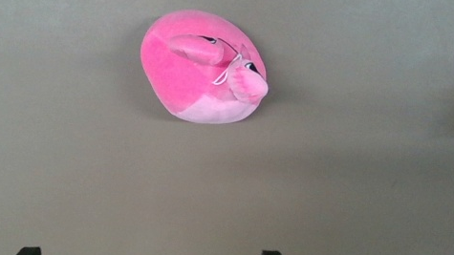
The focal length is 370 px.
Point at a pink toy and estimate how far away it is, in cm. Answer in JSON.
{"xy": [205, 70], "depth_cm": 43.8}
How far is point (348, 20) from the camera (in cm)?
53.6
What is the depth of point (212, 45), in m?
0.404
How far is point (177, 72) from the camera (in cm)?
45.4
